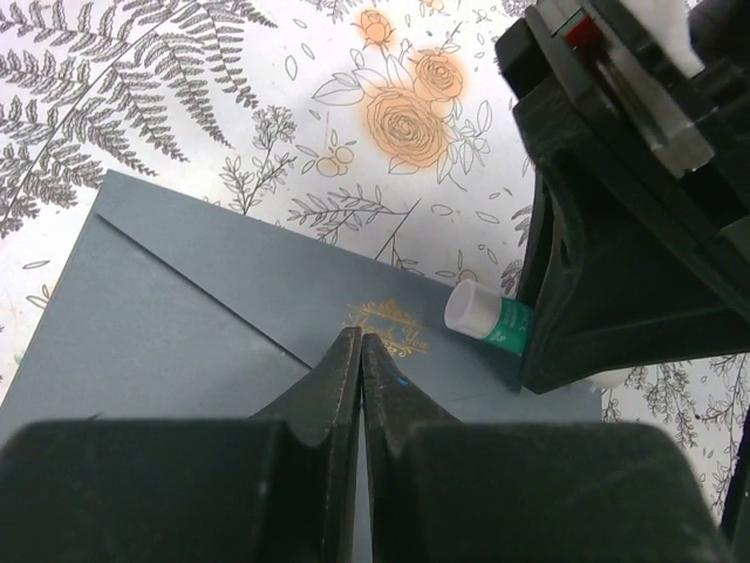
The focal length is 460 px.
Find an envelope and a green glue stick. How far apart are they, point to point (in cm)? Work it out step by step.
Envelope: pixel (191, 307), depth ≈ 15.4 cm
Green glue stick: pixel (496, 319), depth ≈ 16.6 cm
Difference across the image ≈ 10.6 cm
Depth difference = 16.6 − 15.4 = 1.2 cm
Total distance = √(difference across the image² + depth difference²) = √(10.6² + 1.2²) = 10.7 cm
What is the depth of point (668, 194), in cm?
9.3
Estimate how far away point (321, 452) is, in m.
0.043
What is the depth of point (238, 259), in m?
0.164
